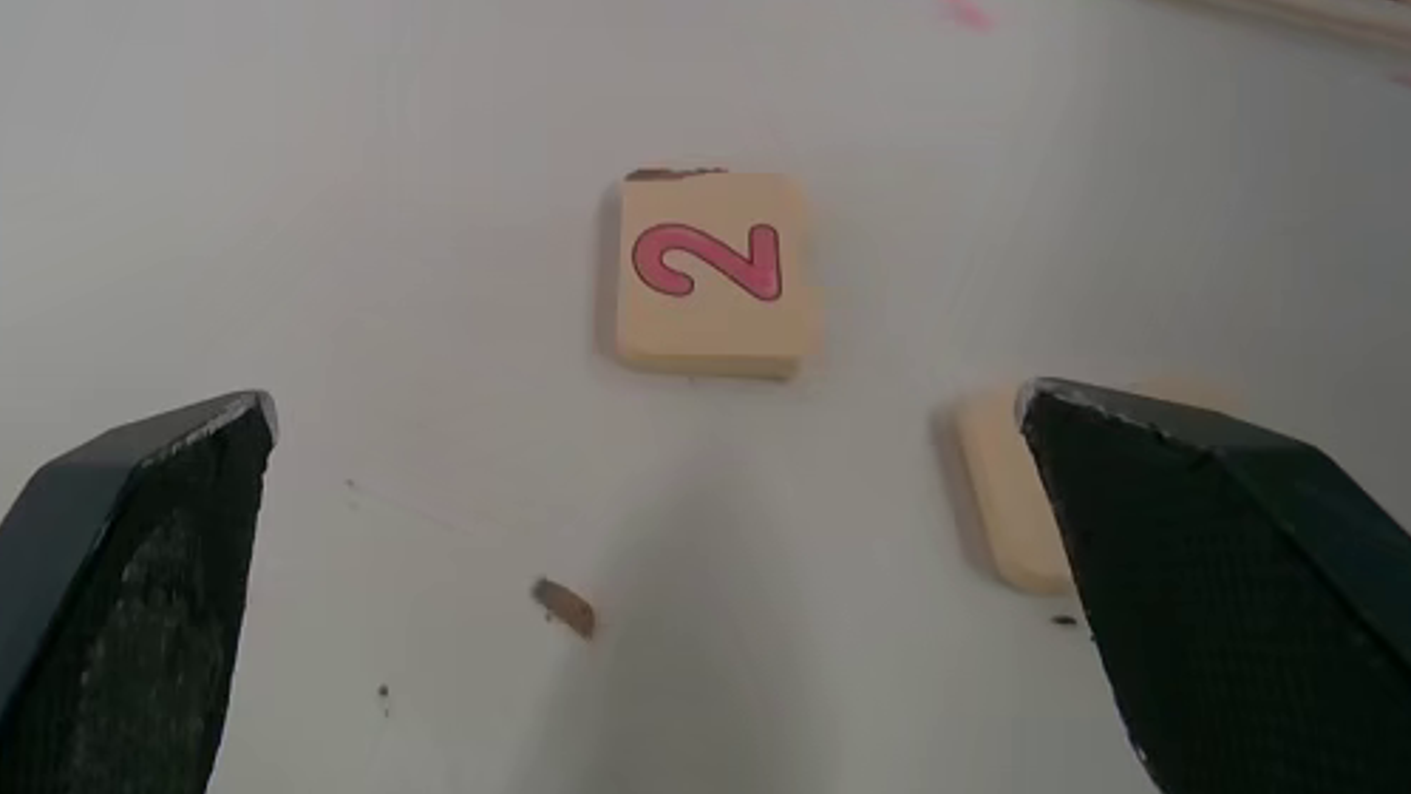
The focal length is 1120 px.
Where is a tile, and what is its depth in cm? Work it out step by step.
Pixel: (712, 287)
Opposite edges: (618, 269), (805, 277)
Span in the image = √((805 − 618)² + (277 − 269)²) = 187 px
Physical span ≈ 2.6 cm
Distance = focal length × physical span ÷ span in the image = 1120 × 2.6 ÷ 187 = 15.6 cm
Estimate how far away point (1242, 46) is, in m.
0.197
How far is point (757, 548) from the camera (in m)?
0.136
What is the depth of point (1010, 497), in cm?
13.8
